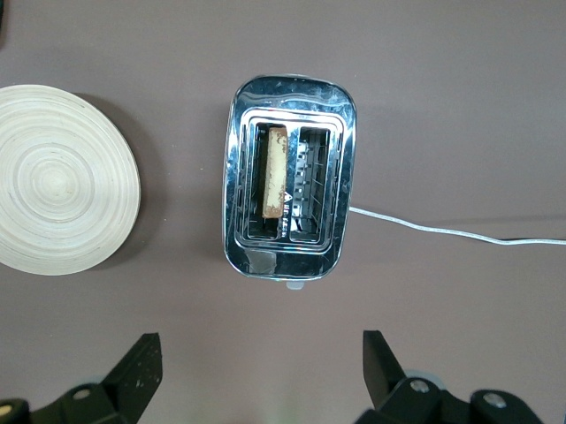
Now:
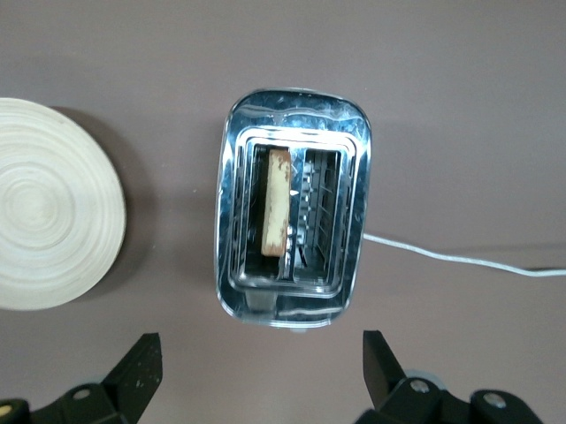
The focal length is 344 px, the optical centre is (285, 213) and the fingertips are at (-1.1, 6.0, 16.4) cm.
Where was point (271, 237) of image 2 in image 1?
[270, 199]
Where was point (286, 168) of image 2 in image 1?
[284, 141]
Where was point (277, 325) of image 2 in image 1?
[276, 279]
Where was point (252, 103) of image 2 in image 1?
[254, 88]
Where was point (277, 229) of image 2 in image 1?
[276, 193]
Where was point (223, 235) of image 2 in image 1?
[229, 201]
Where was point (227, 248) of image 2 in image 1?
[233, 212]
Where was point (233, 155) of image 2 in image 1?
[238, 132]
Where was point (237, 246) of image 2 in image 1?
[242, 210]
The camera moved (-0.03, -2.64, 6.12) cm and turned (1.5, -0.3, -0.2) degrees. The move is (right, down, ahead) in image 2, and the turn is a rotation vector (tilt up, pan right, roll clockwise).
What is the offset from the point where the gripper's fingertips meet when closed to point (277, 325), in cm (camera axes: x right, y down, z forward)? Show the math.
In image 1: (276, 279)
Lens distortion: small
Corrected for the turn = (276, 279) rotated by (-1.5, 0.3, 0.2) degrees = (278, 288)
Disparity in y = 288 - 325 = -37 px
Pixels from centre = 288 - 213 = 75 px
Depth = (focal length · move down - pixels from centre · move ahead) / disparity = (344 · (-2.64) - 75 · 6.12) / (-37) = (-908.16 - 459) / (-37) = -1367.16 / (-37) = 37.0 cm
Right of the camera = (x - centre x) · depth / focal length = (277 - 285) · 37.0 / 344 = -0.9 cm
Down from the camera = (y - centre y) · depth / focal length = (325 - 213) · 37.0 / 344 = 12.0 cm
From the fingertips = (right, down, depth) - fingertips = (-0.9, 12.0, 37.0) - (-1.1, 6.0, 16.4) = (0.2, 6.0, 20.6) cm
Between the fingers? no
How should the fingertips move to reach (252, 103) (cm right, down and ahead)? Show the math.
In image 1: (254, 88)
Lens distortion: small
Corrected for the turn = (254, 88) rotated by (-1.5, 0.3, 0.2) degrees = (257, 98)
Disparity in x = 257 - 252 = 5 px, too small to triangulate
Depth ≈ 33.4 cm
Right of the camera = (x - centre x) · depth / focal length = (252 - 285) · 33.4 / 344 = -3.2 cm
Down from the camera = (y - centre y) · depth / focal length = (103 - 213) · 33.4 / 344 = -10.7 cm
From the fingertips = (right, down, depth) - fingertips = (-3.2, -10.7, 33.4) - (-1.1, 6.0, 16.4) = (-2.1, -16.7, 17.0) cm
Between the fingers? no
